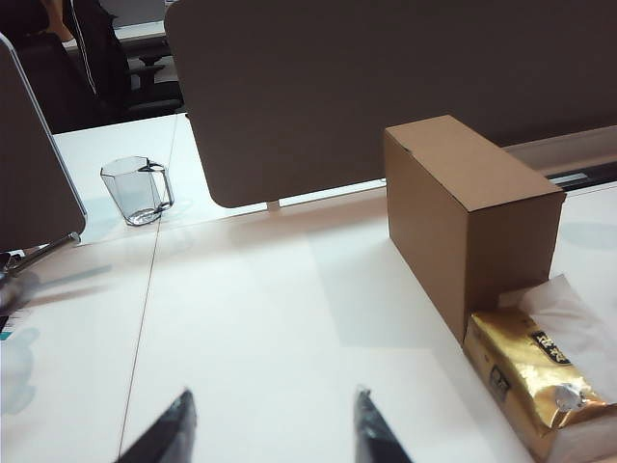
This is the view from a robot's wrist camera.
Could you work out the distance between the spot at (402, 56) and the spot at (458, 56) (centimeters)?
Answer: 9.3cm
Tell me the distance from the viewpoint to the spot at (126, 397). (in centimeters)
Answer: 47.1cm
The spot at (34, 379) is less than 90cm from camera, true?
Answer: yep
